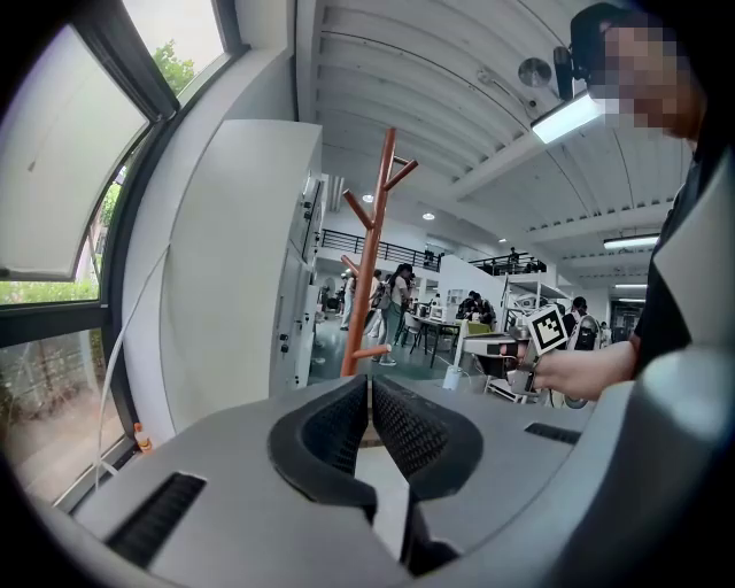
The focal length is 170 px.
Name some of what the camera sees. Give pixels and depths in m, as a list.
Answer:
- coat stand (370,271): 0.379 m

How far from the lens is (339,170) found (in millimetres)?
1876

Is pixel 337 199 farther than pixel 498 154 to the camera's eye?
Yes

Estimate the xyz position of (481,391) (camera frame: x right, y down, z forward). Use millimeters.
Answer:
(1966, 1690, 2450)

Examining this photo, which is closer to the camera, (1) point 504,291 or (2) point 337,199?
(1) point 504,291

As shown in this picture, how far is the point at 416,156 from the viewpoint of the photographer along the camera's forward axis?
1761 millimetres

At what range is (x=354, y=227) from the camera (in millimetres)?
6113

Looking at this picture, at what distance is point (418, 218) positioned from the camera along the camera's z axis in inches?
180.03

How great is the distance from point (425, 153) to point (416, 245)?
3452mm

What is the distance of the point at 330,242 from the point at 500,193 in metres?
5.117

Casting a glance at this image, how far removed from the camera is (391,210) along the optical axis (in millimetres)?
4361

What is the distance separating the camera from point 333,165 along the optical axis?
6.056 feet

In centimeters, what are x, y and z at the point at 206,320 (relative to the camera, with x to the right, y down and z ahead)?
(-50.5, 8.7, 42.4)

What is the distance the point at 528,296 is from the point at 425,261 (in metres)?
3.130

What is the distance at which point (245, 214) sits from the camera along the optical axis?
0.446 metres

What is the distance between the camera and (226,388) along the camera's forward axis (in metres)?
0.437

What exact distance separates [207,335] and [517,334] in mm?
793

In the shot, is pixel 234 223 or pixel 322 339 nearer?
pixel 234 223
